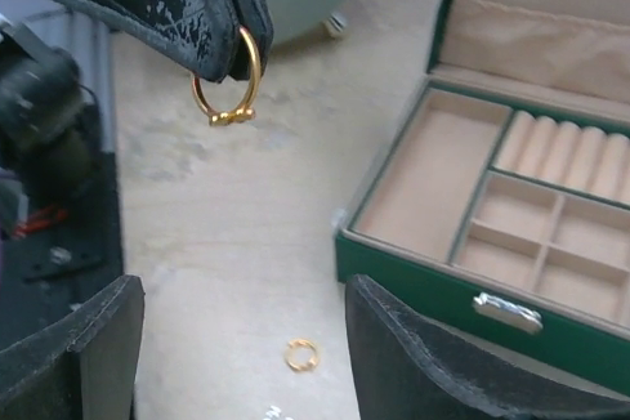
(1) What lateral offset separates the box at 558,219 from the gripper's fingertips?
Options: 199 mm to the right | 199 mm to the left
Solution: 199 mm to the right
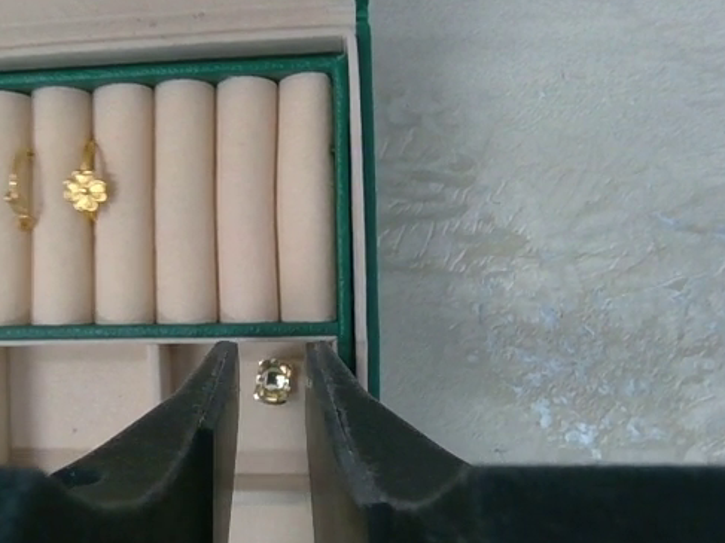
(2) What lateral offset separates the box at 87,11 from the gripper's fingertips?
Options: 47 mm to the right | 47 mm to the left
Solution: 47 mm to the left
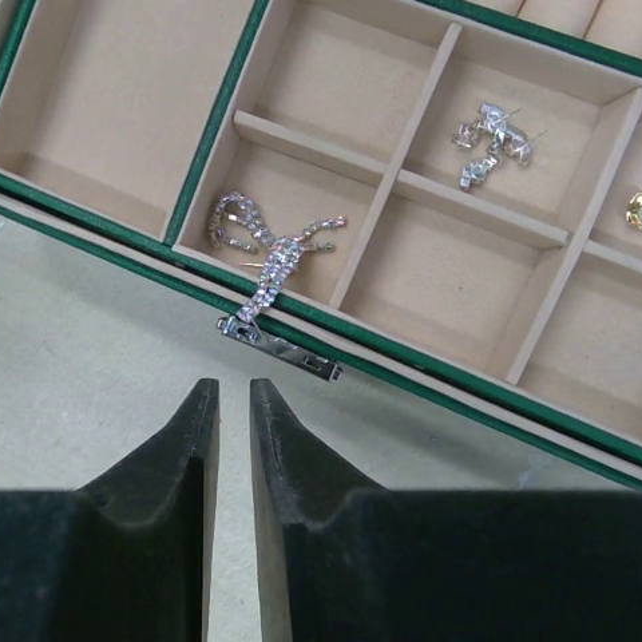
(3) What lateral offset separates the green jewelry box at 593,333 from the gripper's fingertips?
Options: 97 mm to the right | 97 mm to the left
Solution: 97 mm to the right
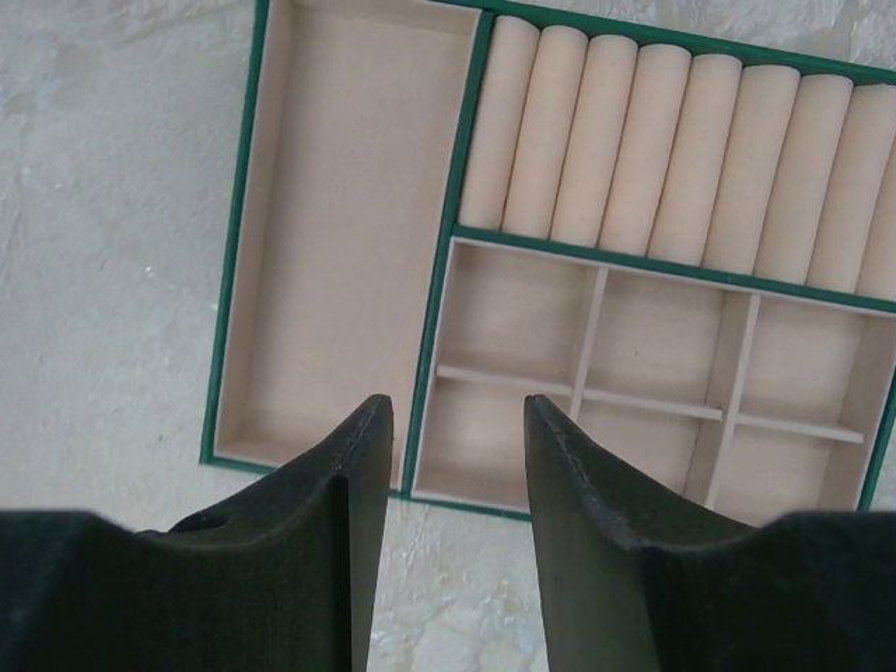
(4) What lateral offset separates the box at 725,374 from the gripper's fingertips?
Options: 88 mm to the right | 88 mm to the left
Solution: 88 mm to the right
